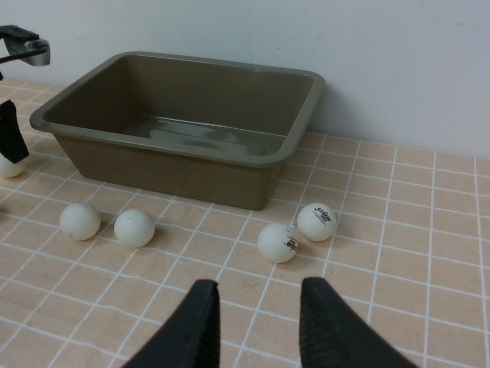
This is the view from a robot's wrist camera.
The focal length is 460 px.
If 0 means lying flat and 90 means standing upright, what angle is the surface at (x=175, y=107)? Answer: approximately 87°
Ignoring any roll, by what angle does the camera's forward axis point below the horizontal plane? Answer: approximately 36°
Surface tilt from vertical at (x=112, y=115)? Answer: approximately 9°
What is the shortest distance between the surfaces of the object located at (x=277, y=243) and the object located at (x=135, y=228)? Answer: approximately 111 mm
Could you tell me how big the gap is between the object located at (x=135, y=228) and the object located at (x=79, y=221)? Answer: approximately 27 mm
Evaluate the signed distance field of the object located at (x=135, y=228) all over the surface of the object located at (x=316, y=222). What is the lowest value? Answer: approximately 149 mm
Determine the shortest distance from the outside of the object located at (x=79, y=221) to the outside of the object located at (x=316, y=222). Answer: approximately 210 mm
